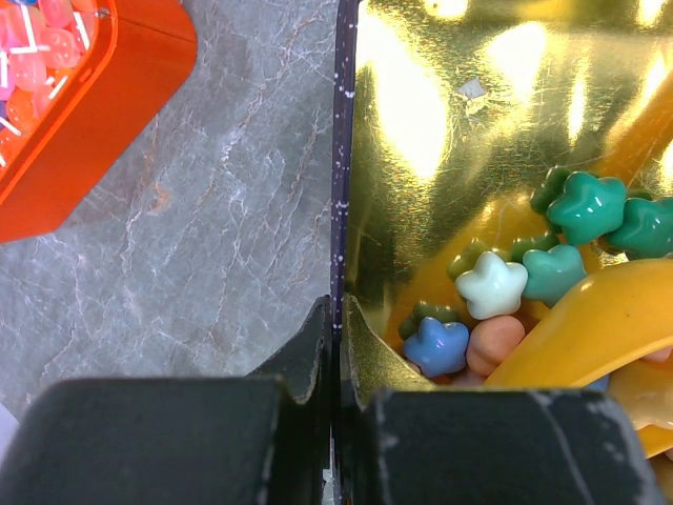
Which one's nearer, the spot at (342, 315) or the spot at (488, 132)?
spot at (342, 315)

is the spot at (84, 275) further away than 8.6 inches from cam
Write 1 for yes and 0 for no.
1

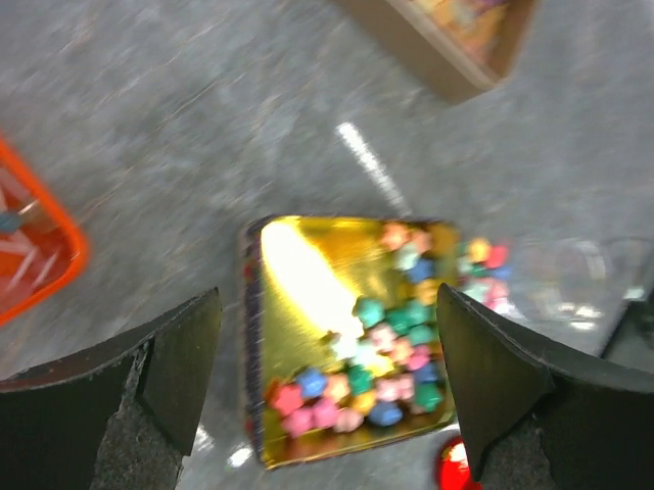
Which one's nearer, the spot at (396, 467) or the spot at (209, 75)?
spot at (209, 75)

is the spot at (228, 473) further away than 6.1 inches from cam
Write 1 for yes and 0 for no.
1

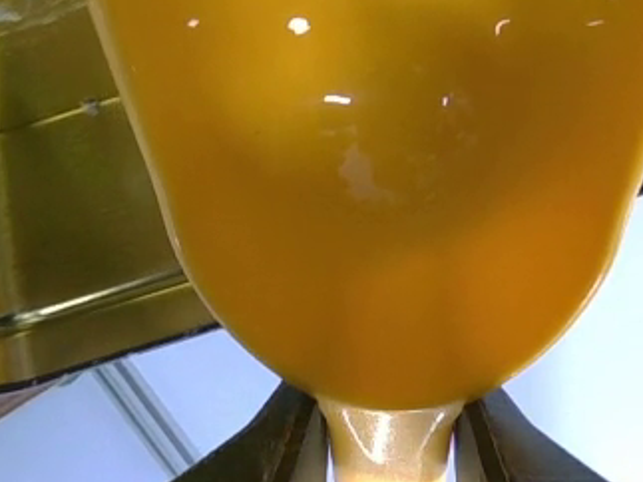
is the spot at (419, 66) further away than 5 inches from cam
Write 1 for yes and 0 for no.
0

